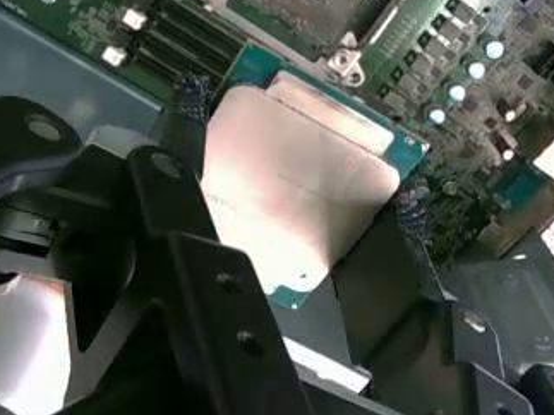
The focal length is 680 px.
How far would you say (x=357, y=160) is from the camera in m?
0.14

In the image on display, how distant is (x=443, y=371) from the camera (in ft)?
0.34

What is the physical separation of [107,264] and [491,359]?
2.49 inches

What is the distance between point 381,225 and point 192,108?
0.155 feet

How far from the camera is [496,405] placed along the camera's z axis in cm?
9.4

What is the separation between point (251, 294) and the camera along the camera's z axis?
8.6 cm

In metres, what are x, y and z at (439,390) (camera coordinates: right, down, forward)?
(0.024, 0.027, 0.102)

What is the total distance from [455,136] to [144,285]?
0.972ft

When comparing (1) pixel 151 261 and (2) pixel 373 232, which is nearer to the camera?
(1) pixel 151 261

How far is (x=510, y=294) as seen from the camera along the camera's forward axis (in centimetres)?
32.1

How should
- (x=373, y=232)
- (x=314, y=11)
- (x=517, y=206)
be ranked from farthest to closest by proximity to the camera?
(x=517, y=206)
(x=314, y=11)
(x=373, y=232)

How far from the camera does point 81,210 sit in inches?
3.98

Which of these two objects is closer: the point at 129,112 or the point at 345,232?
the point at 345,232

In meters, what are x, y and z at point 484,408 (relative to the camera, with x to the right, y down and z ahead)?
(0.027, 0.027, 0.091)

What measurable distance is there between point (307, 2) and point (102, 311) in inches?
9.83

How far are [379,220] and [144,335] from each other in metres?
0.07

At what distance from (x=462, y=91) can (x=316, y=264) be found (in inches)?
8.30

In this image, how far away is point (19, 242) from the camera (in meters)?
0.10

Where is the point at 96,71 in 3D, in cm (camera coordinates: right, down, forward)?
(-8.8, -6.7, 32.9)

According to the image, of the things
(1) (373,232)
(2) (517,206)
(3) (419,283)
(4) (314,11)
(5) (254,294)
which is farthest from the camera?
(2) (517,206)

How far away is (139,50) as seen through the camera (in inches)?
12.92

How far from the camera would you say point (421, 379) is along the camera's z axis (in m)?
0.11

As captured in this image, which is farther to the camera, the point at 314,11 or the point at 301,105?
the point at 314,11
